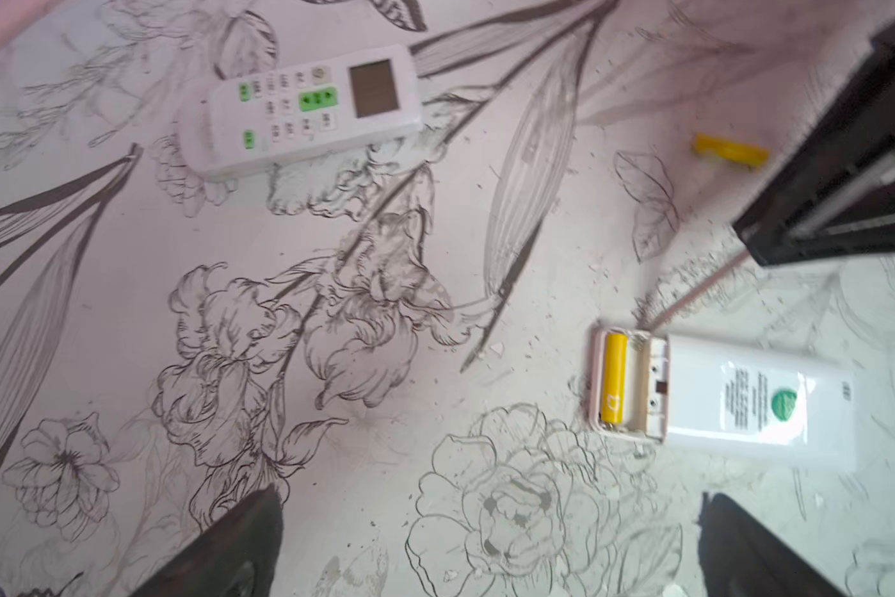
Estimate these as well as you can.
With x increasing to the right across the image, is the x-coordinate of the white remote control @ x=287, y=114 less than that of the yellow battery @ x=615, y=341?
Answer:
Yes
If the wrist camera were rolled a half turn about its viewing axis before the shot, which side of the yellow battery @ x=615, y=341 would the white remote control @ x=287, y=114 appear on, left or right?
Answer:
Right
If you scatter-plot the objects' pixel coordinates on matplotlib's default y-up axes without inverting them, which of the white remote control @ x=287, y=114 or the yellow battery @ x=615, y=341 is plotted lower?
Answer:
The white remote control
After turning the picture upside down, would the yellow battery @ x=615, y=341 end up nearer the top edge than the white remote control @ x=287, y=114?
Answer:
Yes
